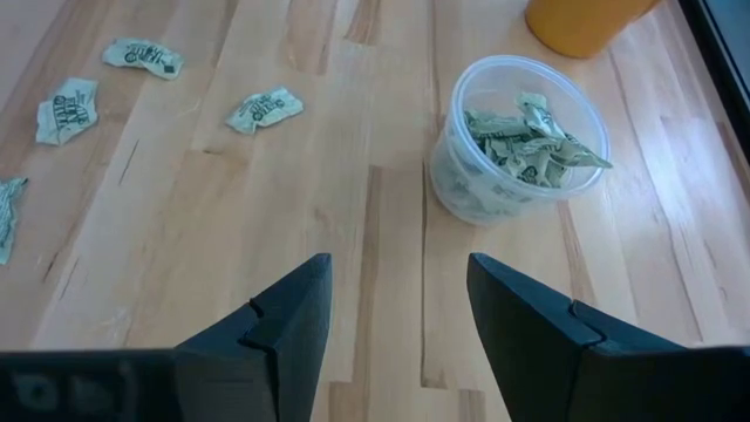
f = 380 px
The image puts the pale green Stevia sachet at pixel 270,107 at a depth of 29.4 centimeters.
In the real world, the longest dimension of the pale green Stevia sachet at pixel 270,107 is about 5.6 centimeters.
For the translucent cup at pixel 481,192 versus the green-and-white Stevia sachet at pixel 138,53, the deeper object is the green-and-white Stevia sachet.
